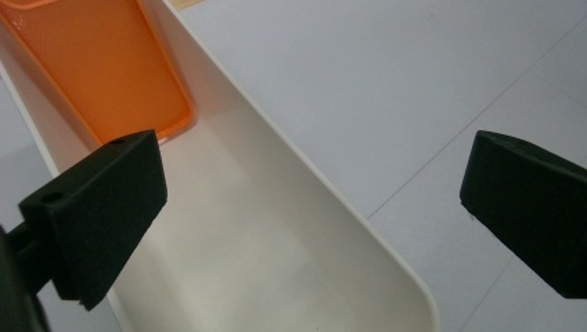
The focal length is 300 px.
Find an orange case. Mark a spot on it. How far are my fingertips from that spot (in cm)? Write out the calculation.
Where the fingertips would meet: at (306, 153), depth ≈ 10.8 cm
Orange case: at (89, 40), depth ≈ 19.6 cm
Ahead = object depth - fingertip depth = 19.6 - 10.8 = 8.8 cm
Right of the fingertips ≈ -13.9 cm
Down from the fingertips ≈ -7.8 cm
Distance = √(ahead² + right² + down²) = √(8.8² + (-13.9)² + (-7.8)²) = 18.2 cm
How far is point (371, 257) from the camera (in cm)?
13.7
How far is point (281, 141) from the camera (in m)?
0.147
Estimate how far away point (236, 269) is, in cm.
20.2
